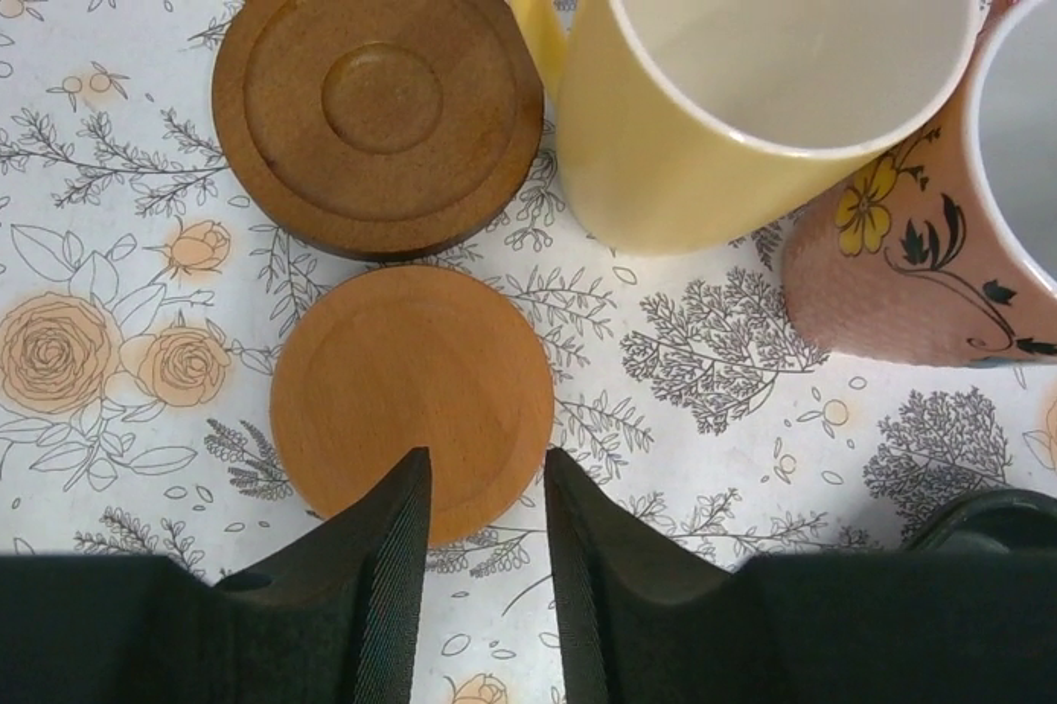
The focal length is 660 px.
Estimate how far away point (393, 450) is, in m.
0.206
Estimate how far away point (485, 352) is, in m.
0.213
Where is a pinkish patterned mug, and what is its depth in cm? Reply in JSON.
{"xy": [964, 255], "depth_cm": 13.7}
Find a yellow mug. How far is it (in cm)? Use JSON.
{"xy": [678, 153], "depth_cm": 13.7}
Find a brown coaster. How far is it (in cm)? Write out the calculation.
Pixel: (413, 369)
Opposite edges: (279, 365), (548, 436)
Apparent span = sqrt((548 - 279)^2 + (436 - 365)^2) = 278 px
Actual span: about 8.9 cm
Depth = focal length * actual span / apparent span = 660 * 8.9 / 278 = 21.1 cm
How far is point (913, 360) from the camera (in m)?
0.186
